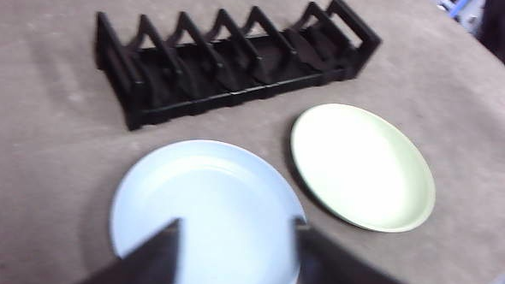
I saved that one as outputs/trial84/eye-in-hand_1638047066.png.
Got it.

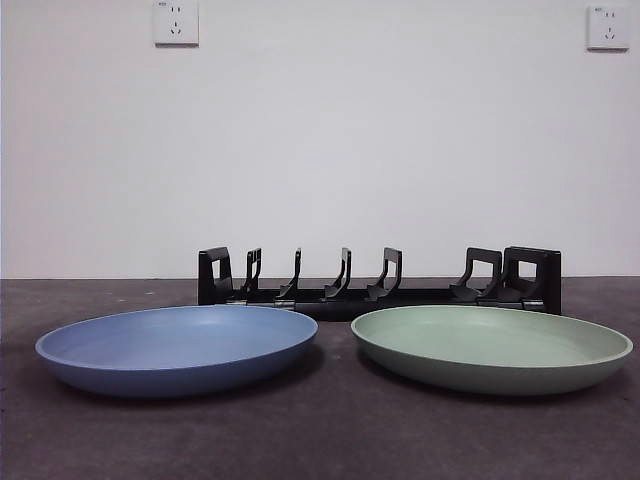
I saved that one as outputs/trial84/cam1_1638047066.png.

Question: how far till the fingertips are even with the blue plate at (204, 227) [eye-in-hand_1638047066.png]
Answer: 23.9 centimeters in the pointing direction.

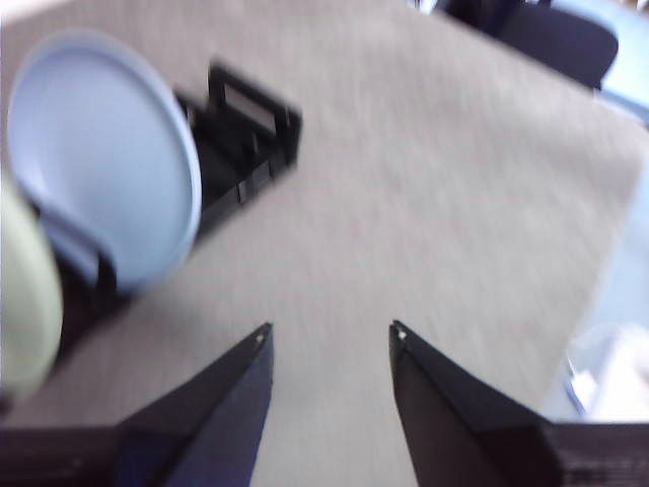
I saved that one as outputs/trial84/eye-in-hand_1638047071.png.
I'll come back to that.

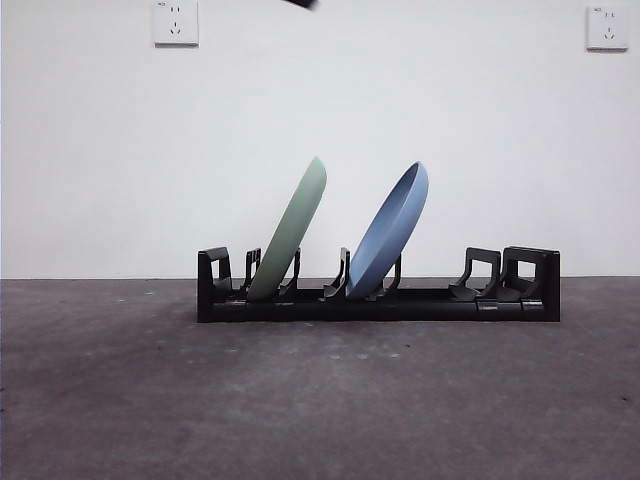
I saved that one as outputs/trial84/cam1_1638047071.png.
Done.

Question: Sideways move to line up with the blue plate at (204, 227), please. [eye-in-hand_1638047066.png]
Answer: 3.4 centimeters left, more or less.

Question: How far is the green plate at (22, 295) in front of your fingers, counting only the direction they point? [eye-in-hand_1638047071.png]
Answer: Estimated 16.0 centimeters.

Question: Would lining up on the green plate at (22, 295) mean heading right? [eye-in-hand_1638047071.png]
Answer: No.

